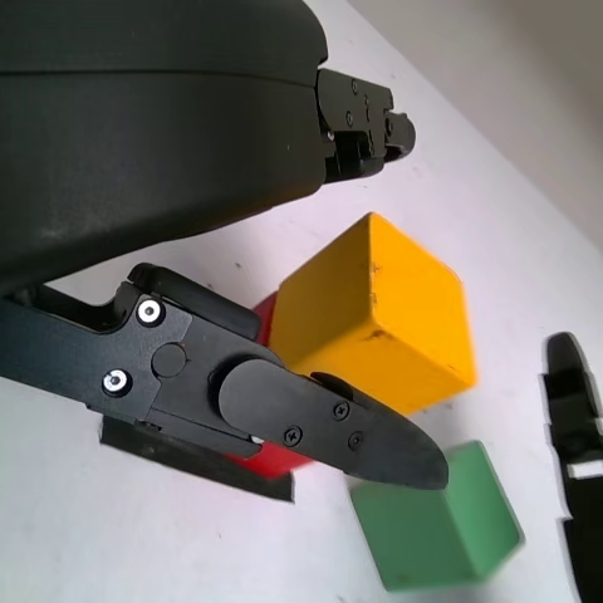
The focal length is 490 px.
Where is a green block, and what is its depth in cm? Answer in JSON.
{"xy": [431, 539], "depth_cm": 20.1}
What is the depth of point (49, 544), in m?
0.139
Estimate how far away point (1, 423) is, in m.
0.142
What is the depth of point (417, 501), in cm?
20.4
